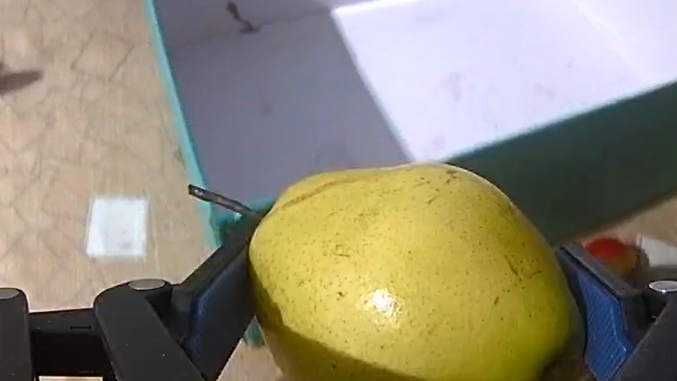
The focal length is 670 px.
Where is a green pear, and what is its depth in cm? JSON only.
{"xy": [412, 298], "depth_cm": 10.9}
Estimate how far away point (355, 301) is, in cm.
11.1
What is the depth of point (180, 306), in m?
0.105
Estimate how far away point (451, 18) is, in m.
0.444
